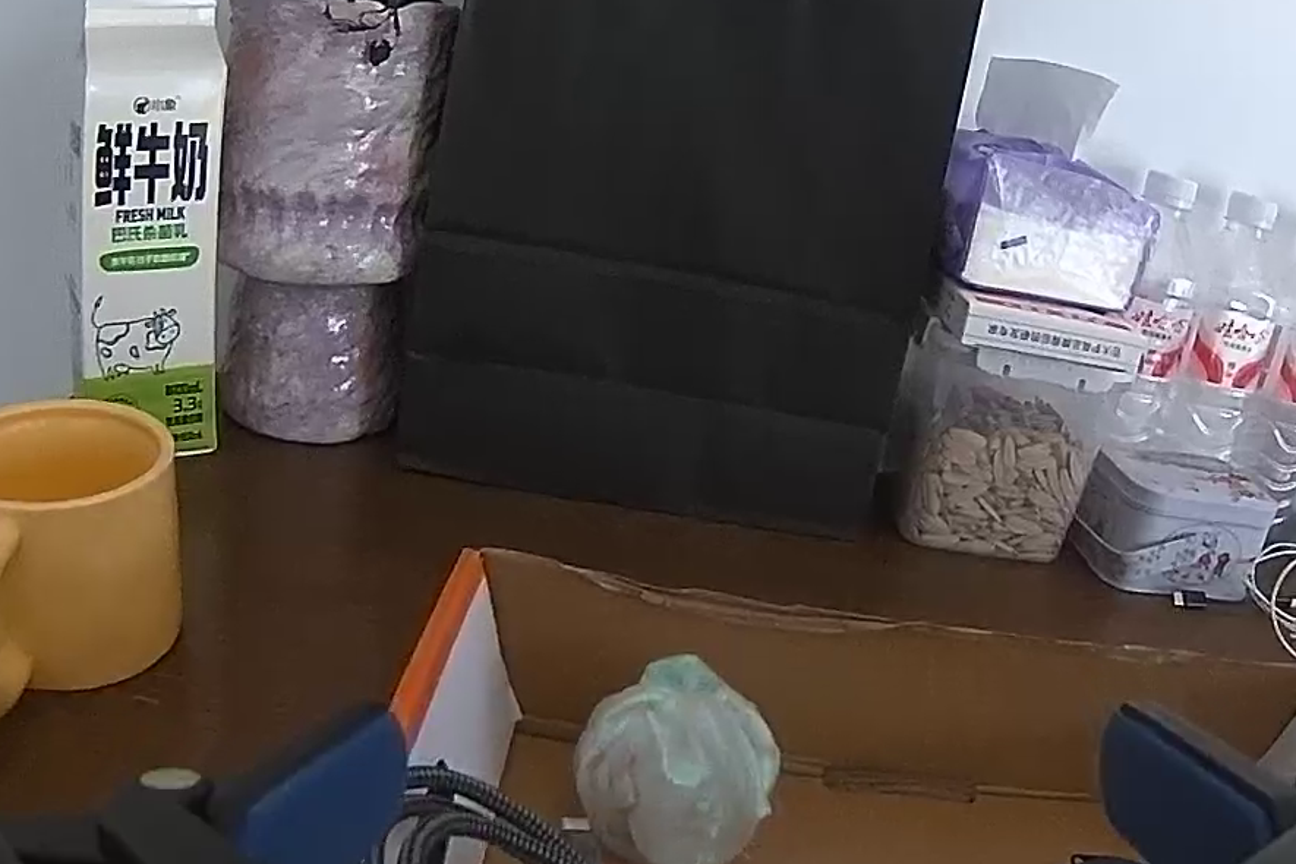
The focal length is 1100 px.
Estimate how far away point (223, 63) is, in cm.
45.9
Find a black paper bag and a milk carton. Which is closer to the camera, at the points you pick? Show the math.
Black paper bag: pixel (702, 103), depth ≈ 51.7 cm
Milk carton: pixel (157, 71), depth ≈ 43.9 cm
Compare the depths: 43.9 < 51.7
Closer to the camera: milk carton
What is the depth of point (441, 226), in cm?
53.0
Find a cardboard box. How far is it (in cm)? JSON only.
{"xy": [937, 778], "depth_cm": 39.0}
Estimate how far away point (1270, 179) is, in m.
0.648
